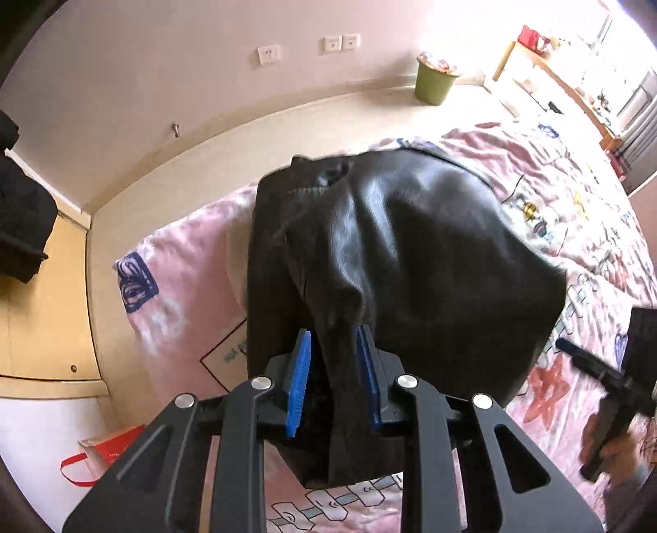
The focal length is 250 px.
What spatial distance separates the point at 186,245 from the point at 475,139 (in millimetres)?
576

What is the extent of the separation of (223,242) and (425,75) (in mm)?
1289

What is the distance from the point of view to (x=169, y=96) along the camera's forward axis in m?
0.68

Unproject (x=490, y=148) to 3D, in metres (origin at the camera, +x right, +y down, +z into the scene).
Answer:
(0.341, -0.259, 0.411)

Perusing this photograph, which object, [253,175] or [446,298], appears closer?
[446,298]

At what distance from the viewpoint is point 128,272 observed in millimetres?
317

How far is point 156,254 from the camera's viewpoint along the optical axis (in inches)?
12.80

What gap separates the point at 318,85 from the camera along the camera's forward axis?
97.9cm

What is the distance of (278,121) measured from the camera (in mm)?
1007

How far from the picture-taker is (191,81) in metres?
0.67

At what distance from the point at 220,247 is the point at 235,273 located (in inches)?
1.96

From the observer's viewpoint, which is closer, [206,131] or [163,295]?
[163,295]

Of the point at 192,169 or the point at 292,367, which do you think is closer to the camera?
the point at 292,367

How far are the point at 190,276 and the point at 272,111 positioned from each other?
105.0cm

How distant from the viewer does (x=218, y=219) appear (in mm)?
342

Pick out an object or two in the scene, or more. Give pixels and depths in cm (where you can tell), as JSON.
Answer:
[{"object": "wooden desk", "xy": [550, 69]}, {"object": "pink patterned bedspread", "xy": [184, 295], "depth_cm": 31.4}, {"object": "wooden cabinet", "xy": [49, 308]}, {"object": "black leather jacket", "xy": [410, 254]}, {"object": "green bin", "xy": [435, 82], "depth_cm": 93.9}]

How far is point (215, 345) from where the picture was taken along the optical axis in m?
0.30

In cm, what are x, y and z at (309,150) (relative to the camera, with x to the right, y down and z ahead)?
(-8.7, -49.2, 95.6)
